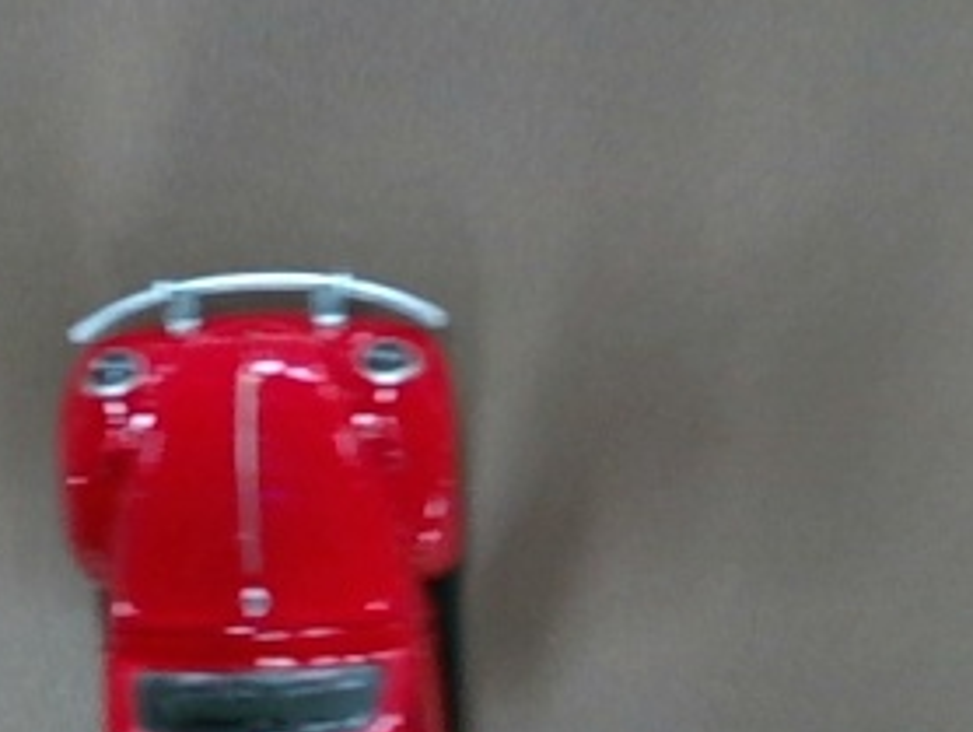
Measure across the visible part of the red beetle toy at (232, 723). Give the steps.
Real size ≈ 3.6 cm
Opposite edges: (105, 731), (444, 711)
Size in the image = √((444 − 105)² + (731 − 711)²) = 340 px
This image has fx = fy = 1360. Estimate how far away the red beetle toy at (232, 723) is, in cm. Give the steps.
Distance = focal length × real size ÷ size in the image = 1360 × 3.6 ÷ 340 = 14.4 cm
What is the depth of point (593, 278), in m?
0.168
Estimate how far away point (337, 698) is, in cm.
13.8
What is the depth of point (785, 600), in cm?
17.4
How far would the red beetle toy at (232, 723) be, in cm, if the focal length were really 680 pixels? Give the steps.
Distance = focal length × real size ÷ size in the image = 680 × 3.6 ÷ 340 = 7.2 cm
